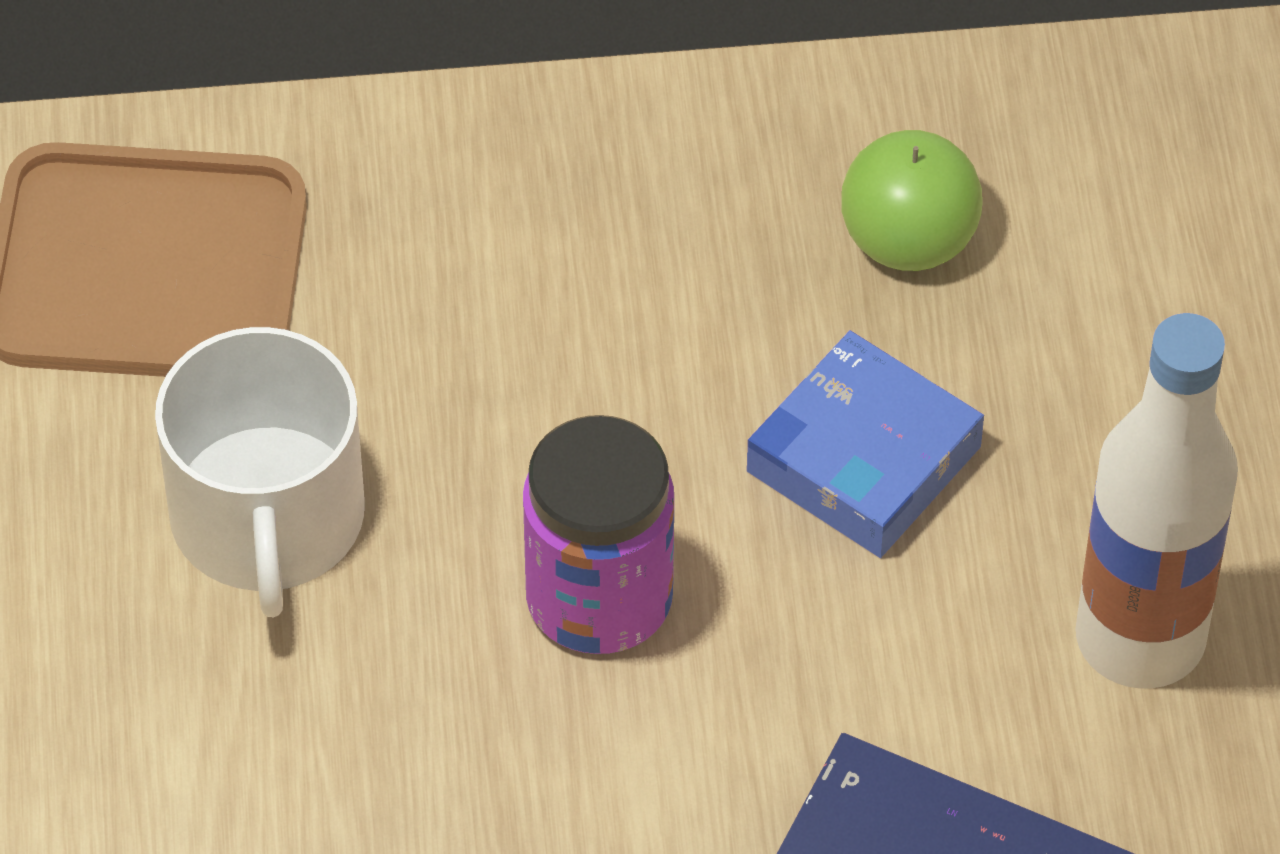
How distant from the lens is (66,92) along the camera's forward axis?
139.76 inches

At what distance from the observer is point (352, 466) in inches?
89.20

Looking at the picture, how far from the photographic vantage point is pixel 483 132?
2444 millimetres

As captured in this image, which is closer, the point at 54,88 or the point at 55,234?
the point at 55,234

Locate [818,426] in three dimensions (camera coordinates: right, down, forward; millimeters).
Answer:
(82, 0, 2313)

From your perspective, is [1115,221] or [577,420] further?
[1115,221]

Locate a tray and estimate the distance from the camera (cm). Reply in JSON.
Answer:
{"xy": [142, 253], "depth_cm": 239.9}

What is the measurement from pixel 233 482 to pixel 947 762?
0.358 metres

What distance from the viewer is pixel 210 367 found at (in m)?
2.288

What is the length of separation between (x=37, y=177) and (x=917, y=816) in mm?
552

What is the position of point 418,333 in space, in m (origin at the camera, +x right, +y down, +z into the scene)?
(-0.105, -0.044, 2.377)

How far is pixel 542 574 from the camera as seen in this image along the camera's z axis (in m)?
2.236

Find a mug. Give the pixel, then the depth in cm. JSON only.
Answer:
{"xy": [261, 460], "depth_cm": 233.1}

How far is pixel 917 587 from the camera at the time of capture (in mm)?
2298

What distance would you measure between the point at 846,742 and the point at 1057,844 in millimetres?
105

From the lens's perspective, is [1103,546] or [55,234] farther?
[55,234]

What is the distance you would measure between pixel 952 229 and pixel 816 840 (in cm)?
32.6

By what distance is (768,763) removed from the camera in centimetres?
224.6

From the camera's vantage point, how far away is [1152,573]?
2188 mm
